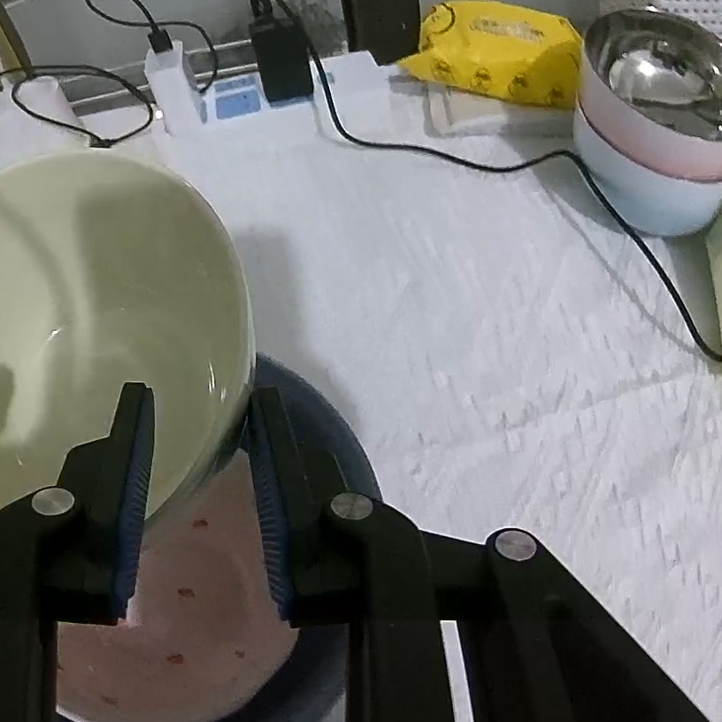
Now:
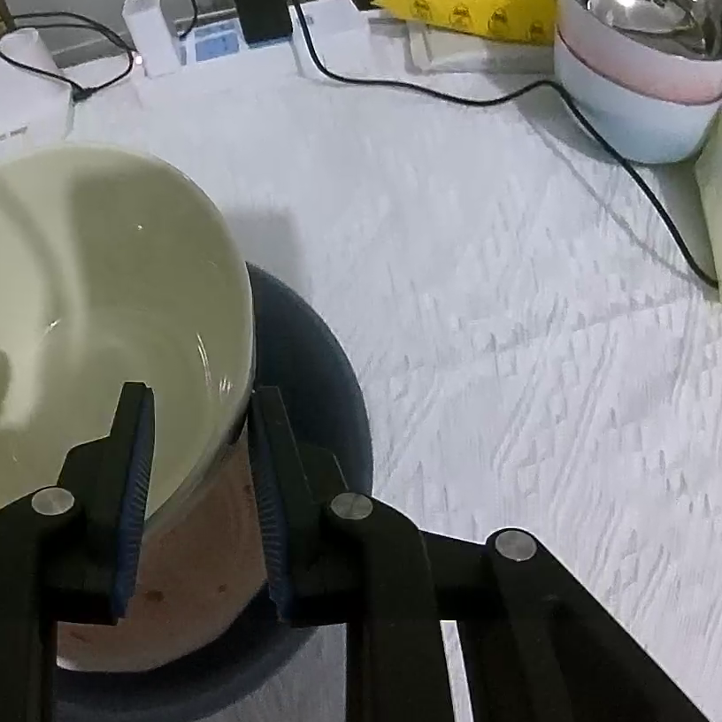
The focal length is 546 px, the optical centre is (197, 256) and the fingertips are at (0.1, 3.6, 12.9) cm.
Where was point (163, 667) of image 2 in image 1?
out of view
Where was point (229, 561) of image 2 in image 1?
[247, 626]
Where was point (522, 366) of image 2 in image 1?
[530, 443]
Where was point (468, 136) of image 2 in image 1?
[486, 204]
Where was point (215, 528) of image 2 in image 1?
[232, 594]
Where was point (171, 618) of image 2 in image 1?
[190, 685]
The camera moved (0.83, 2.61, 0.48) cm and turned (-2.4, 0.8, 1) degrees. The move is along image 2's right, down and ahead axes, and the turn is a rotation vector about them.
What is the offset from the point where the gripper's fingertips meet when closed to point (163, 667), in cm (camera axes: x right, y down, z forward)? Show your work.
In image 1: out of view, so can't triangulate
Depth by eye ≈ 12.1 cm
Right of the camera ≈ -1.0 cm
Down from the camera ≈ 11.6 cm
From the fingertips = (right, down, depth) − fingertips = (-1.0, 11.6, 12.1) − (0.1, 3.6, 12.9) = (-1.1, 8.0, -0.8) cm
Between the fingers? no
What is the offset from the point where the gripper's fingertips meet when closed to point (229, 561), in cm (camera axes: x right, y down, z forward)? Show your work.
In image 1: (247, 626)
Lens distortion: too large to triangulate
Depth by eye ≈ 18.4 cm
Right of the camera ≈ 1.2 cm
Down from the camera ≈ 11.6 cm
From the fingertips = (right, down, depth) − fingertips = (1.2, 11.6, 18.4) − (0.1, 3.6, 12.9) = (1.1, 8.0, 5.5) cm
Between the fingers? no
